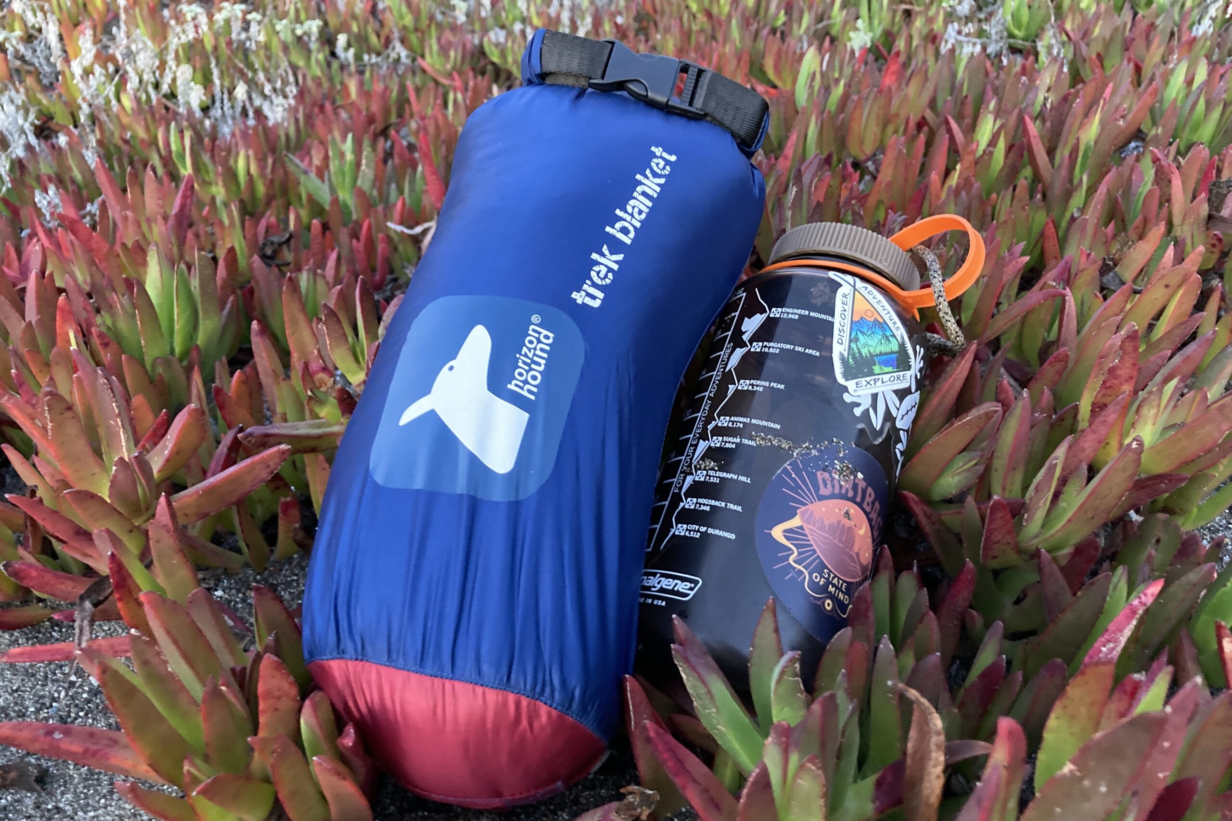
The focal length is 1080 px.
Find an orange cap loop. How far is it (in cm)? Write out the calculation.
Position in the image: (907, 244)
Opposite edges: (764, 271), (983, 254)
Apparent size = √((983 - 764)² + (271 - 254)²) = 220 px
Physical size ≈ 10.2 cm
Distance = focal length × physical size / apparent size = 1080 × 10.2 / 220 = 50.1 cm
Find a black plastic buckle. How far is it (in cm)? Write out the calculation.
Position in the image: (647, 78)
Opposite edges: (608, 63), (704, 115)
Apparent size = √((704 - 608)² + (115 - 63)²) = 109 px
Physical size ≈ 5.1 cm
Distance = focal length × physical size / apparent size = 1080 × 5.1 / 109 = 50.5 cm
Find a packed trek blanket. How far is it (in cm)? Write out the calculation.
Position in the image: (525, 438)
Opposite edges: (420, 789), (623, 51)
Apparent size = √((623 - 420)² + (789 - 51)²) = 765 px
Physical size ≈ 29.3 cm
Distance = focal length × physical size / apparent size = 1080 × 29.3 / 765 = 41.4 cm
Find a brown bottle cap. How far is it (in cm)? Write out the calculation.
Position in the image: (849, 250)
Opposite edges: (782, 235), (918, 270)
Apparent size = √((918 - 782)² + (270 - 235)²) = 140 px
Physical size ≈ 6.3 cm
Distance = focal length × physical size / apparent size = 1080 × 6.3 / 140 = 48.6 cm
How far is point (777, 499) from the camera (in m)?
0.430
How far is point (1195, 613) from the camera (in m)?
0.423
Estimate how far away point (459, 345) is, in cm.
41.9
